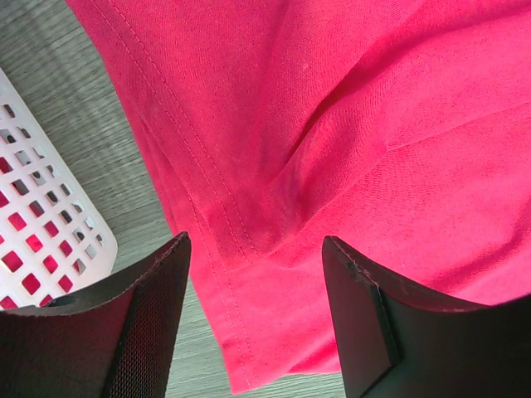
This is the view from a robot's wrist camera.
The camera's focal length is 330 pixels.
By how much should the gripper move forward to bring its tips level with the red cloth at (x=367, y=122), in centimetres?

The red cloth at (x=367, y=122): 3.2 cm.

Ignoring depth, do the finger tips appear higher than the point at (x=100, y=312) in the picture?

Yes.

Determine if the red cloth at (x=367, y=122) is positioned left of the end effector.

no

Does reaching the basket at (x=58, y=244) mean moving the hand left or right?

The basket at (x=58, y=244)? left.

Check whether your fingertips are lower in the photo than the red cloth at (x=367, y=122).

Yes.

